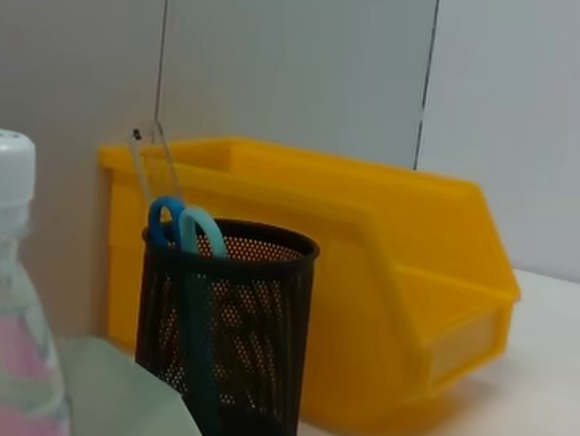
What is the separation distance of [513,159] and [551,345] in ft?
0.844

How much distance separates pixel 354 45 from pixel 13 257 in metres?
0.646

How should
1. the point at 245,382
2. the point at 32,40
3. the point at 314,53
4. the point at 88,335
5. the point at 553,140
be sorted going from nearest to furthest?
the point at 245,382, the point at 32,40, the point at 88,335, the point at 314,53, the point at 553,140

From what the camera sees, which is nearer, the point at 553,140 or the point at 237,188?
the point at 237,188

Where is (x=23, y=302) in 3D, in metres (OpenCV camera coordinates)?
(-0.056, 0.018, 0.204)

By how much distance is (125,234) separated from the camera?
0.580 metres

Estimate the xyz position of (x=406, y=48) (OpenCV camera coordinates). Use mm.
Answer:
(107, -156, 904)

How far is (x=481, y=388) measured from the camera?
0.614 meters

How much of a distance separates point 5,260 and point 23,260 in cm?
35.1

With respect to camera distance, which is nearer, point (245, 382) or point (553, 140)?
point (245, 382)

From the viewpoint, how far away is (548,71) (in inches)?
35.49

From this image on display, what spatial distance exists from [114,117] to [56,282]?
0.104 m

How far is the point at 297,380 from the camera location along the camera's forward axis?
1.512ft

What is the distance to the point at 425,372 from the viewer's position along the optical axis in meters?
0.492

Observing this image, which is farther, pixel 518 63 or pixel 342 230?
pixel 518 63

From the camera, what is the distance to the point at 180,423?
0.371 meters

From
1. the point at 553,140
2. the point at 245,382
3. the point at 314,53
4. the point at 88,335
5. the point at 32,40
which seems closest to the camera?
the point at 245,382

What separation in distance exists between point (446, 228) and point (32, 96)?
0.259m

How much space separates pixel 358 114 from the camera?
85.1 centimetres

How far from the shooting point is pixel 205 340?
16.99 inches

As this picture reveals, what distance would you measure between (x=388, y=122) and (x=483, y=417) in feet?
1.286

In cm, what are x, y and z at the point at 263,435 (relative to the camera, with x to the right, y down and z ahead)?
(-1.2, 9.8, 44.9)

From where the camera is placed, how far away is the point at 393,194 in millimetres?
619
